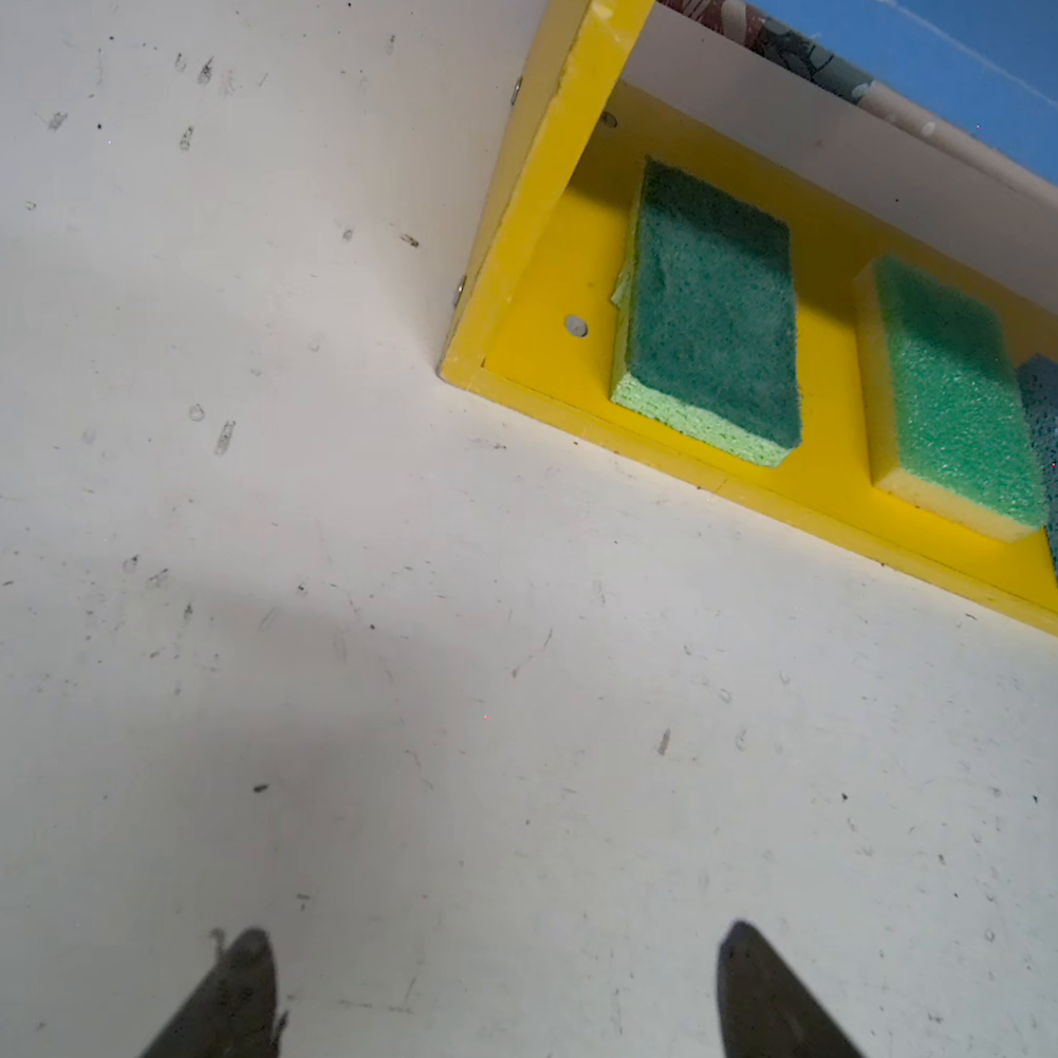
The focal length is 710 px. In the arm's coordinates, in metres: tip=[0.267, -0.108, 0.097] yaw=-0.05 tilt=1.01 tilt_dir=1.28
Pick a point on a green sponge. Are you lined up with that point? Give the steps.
Green sponge: pixel (705, 284)
Going straight down, the gripper lands at: (359, 957)
Error right in the image: about 0.105 m
Error up in the image: about 0.210 m
Image right, in the arm's axes = (cos(yaw), sin(yaw)) = (cos(-0.05), sin(-0.05)) = (0.999, -0.050)
Image up, in the arm's axes = (-sin(yaw), cos(yaw)) = (0.050, 0.999)
Move = error right * image right + error up * image up = 0.105 * (0.999, -0.050) + 0.210 * (0.050, 0.999) = (0.115, 0.205) m
Target = tip + move = (0.267, -0.108) + (0.115, 0.205) = (0.382, 0.097) m
Length of the move = sqrt(0.115^2 + 0.205^2) = 0.235 m
Lined up (within 0.02 m)? 0.235 >= 0.02, so no
